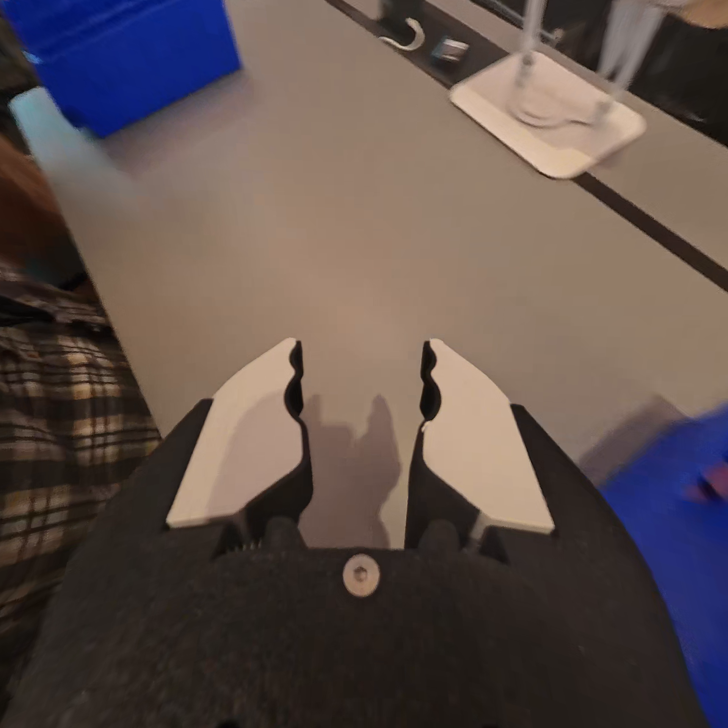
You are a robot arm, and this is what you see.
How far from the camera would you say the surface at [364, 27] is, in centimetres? About 53.2 centimetres.
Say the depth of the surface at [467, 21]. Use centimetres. About 51.5 centimetres.
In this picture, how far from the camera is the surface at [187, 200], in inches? About 17.0 inches.
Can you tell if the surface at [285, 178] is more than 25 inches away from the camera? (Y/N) N.
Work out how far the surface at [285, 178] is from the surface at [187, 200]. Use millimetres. About 143 millimetres.
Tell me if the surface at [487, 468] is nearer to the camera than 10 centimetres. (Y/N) Y.
